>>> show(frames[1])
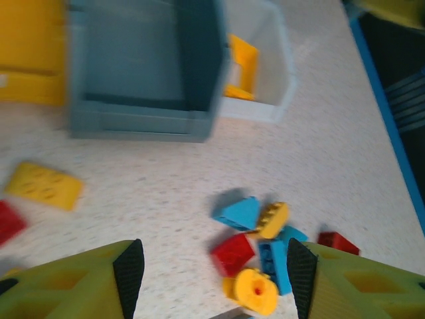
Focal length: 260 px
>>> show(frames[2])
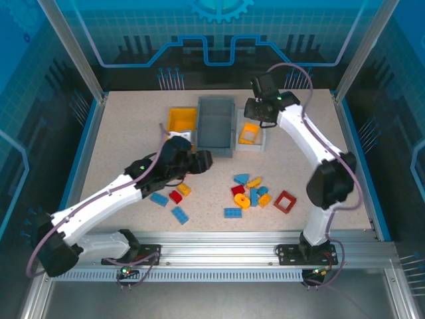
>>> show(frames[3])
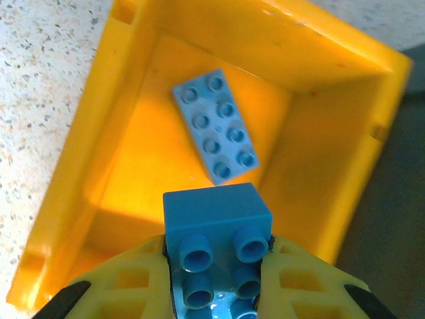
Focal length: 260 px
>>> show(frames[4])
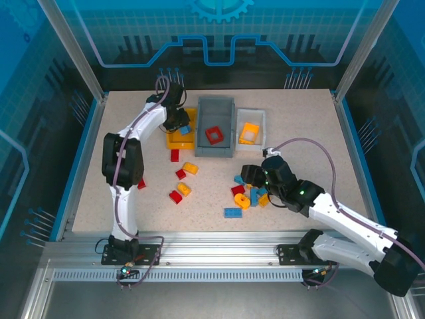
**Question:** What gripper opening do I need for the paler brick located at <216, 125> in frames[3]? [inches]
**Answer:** ~1.2 inches

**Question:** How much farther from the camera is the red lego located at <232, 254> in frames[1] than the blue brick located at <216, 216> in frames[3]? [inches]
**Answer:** 9.3 inches

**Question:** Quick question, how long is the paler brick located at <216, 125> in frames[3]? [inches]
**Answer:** ~2.5 inches

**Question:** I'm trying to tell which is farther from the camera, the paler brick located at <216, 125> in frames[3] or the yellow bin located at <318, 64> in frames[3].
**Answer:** the paler brick

